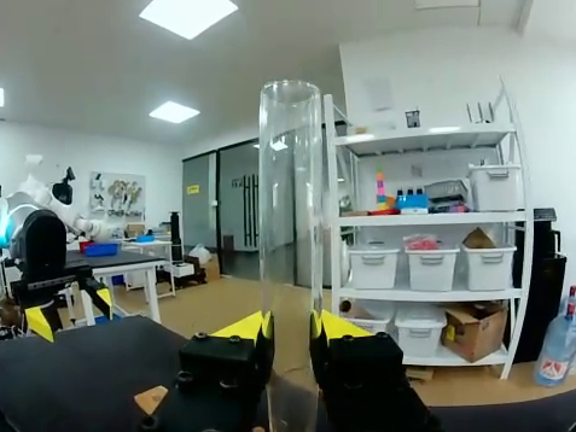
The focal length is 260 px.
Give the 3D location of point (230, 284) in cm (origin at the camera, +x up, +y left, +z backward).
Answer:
(-102.5, 88.1, -370.1)

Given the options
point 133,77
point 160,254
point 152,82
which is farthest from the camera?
point 160,254

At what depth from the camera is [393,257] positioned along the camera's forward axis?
127.8 cm

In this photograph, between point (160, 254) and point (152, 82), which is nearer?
point (152, 82)

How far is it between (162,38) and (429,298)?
10.073ft

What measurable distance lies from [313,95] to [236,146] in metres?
4.398

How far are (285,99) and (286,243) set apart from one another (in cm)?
5.9

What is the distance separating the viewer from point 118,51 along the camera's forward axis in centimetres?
186.4

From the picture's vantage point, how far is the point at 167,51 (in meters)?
2.102

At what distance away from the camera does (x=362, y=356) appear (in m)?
0.070

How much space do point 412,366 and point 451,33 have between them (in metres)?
2.560

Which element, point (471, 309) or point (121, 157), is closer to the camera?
point (471, 309)

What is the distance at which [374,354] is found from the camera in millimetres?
71

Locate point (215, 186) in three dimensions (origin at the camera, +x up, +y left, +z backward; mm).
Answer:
(531, 1298, -4437)

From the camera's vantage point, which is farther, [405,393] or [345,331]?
[345,331]

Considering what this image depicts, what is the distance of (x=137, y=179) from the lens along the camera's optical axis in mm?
4560

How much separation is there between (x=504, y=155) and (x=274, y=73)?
2.574 metres

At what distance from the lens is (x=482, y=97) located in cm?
133.2

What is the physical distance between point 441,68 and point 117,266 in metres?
2.665

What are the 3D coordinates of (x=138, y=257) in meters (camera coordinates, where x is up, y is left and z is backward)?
(-0.282, 1.041, -1.540)

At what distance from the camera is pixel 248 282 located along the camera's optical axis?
3774mm

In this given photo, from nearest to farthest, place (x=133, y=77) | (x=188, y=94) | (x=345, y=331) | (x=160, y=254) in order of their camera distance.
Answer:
(x=345, y=331)
(x=133, y=77)
(x=188, y=94)
(x=160, y=254)

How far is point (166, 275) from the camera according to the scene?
367.4cm
